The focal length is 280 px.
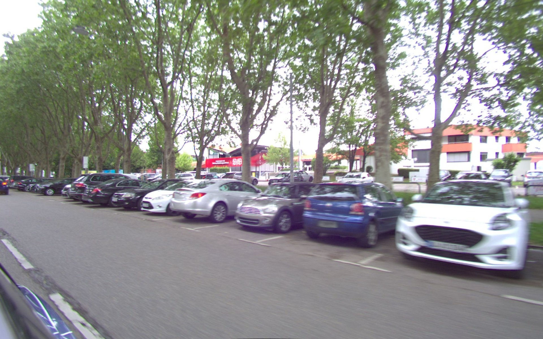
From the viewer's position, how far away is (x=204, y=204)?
899cm

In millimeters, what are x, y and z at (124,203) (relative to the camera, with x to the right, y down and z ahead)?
(-6178, 1459, 12201)

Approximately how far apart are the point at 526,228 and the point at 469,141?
45.8m

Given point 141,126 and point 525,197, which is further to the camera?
point 141,126

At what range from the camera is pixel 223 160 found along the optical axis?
61.2 m

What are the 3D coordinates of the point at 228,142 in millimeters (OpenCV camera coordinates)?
(-5085, -3386, 37120)

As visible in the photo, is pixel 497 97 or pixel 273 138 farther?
pixel 273 138

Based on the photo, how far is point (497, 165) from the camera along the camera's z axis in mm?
31722

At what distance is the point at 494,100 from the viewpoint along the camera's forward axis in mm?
19266

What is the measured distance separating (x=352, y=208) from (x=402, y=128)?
3470cm

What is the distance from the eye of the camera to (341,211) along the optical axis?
241 inches

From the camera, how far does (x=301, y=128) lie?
31.0 meters

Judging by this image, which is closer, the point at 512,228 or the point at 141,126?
the point at 512,228

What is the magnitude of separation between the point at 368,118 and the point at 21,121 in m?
47.3

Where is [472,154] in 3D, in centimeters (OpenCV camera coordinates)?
(2995, -196, 4126)

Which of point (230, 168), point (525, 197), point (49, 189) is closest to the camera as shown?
point (525, 197)

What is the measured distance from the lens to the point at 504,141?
4248cm

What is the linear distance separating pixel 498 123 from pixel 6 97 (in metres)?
47.5

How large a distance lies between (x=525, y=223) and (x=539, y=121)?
107 ft

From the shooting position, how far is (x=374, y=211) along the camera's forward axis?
5.78 meters

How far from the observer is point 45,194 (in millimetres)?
23241

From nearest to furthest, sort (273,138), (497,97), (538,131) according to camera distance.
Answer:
(497,97) < (538,131) < (273,138)

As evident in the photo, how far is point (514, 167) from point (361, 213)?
35384mm
